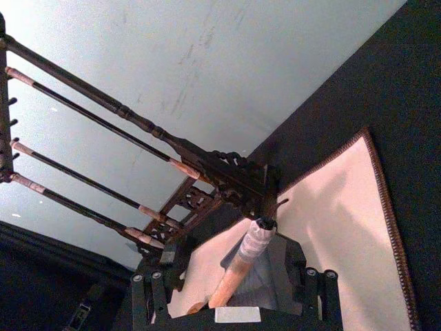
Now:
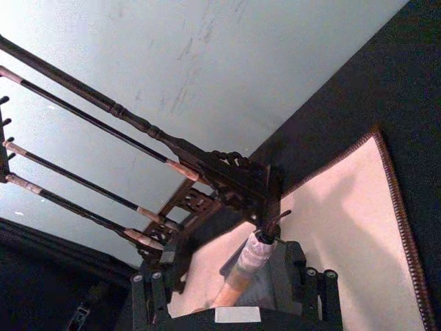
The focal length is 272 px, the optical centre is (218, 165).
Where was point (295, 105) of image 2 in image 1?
[291, 108]
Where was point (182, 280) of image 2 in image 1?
[181, 278]
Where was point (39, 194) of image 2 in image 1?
[42, 193]
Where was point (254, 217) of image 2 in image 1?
[252, 214]
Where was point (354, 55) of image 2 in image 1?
[347, 61]
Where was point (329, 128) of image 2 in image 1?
[323, 130]
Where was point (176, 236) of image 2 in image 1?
[176, 234]
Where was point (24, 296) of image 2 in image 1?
[21, 298]
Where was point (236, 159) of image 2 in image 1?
[235, 159]
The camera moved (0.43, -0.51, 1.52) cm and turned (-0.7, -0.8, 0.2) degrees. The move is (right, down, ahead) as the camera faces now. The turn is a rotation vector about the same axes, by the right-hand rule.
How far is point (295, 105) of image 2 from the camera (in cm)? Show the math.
Same point in image 1: (291, 108)
Lens distortion: small
Corrected for the turn = (291, 108) rotated by (0.7, 0.8, -0.2) degrees = (295, 104)
Disparity in y = 104 − 105 = -1 px, too small to triangulate
Estimated depth ≈ 40.3 cm
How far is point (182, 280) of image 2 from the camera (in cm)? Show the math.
Same point in image 1: (181, 278)
Lens distortion: small
Corrected for the turn = (181, 278) rotated by (0.7, 0.8, -0.2) degrees = (185, 274)
Disparity in y = 274 − 280 = -6 px, too small to triangulate
Estimated depth ≈ 46.9 cm
